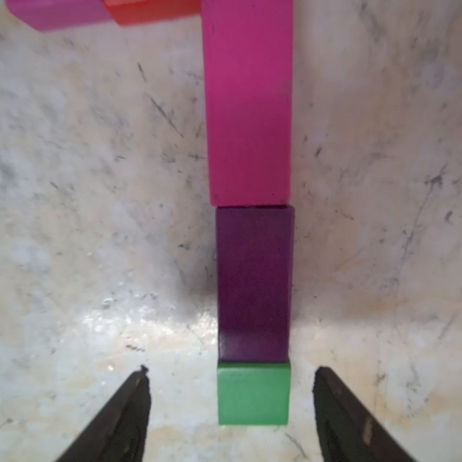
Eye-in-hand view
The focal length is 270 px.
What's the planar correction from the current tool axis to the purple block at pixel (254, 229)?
right by 0.9 centimeters, up by 4.6 centimeters
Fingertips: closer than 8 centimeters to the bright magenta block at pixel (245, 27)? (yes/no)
no
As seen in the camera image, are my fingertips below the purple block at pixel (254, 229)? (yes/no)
yes
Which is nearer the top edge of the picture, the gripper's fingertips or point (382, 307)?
point (382, 307)
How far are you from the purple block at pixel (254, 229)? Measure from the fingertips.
5.5 centimeters
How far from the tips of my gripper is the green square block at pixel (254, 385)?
2.0 centimeters
